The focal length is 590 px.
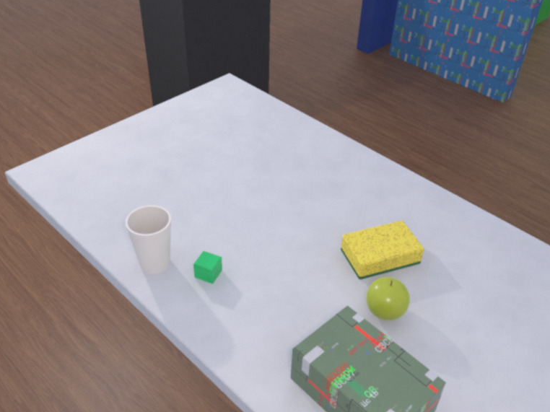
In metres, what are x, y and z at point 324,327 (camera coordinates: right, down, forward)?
(0.065, 0.160, 0.769)

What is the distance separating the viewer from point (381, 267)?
922 millimetres

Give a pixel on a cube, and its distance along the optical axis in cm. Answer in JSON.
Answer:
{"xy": [208, 267], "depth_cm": 89.4}

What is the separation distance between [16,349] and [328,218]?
1.038 m

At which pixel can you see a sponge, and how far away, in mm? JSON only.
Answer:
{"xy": [381, 250], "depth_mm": 927}

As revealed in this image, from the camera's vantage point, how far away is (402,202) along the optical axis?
107.0cm

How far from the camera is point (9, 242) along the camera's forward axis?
189.8 cm

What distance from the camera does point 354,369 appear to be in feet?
2.373

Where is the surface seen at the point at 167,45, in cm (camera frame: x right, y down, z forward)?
(-37.9, -56.3, 205.8)

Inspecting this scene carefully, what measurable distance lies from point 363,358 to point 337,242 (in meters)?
0.284

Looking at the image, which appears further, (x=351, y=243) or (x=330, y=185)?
(x=330, y=185)

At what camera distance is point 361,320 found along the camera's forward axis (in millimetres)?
780

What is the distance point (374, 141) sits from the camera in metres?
2.374

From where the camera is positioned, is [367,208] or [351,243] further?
[367,208]

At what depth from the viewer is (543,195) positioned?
84.20 inches

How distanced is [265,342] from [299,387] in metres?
0.085

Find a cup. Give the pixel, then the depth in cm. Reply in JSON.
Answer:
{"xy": [153, 244], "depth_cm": 87.2}

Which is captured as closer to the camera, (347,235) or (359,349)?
(359,349)

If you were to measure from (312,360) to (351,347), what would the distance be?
0.178 feet

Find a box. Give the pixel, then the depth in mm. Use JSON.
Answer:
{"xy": [363, 372], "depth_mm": 720}

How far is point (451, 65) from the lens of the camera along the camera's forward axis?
2.721 m
